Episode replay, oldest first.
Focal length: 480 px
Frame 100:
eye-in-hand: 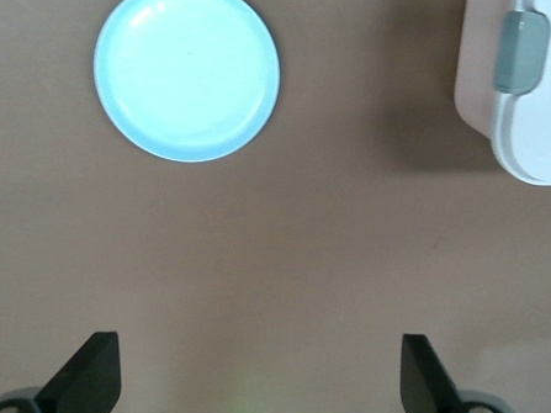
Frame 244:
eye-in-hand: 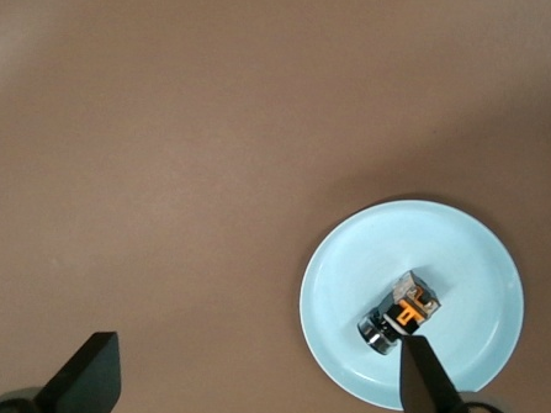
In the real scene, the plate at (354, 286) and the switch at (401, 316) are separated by 5.0 cm, point to point.
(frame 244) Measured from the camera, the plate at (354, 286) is 42.1 cm away.
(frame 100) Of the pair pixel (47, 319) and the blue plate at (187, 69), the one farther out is pixel (47, 319).
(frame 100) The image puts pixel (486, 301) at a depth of 66.8 cm.
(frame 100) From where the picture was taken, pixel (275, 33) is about 49.5 cm away.
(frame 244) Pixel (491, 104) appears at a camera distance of 38.5 cm.
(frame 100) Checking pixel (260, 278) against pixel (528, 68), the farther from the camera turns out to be pixel (260, 278).
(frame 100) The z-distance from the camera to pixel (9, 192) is 53.6 cm.
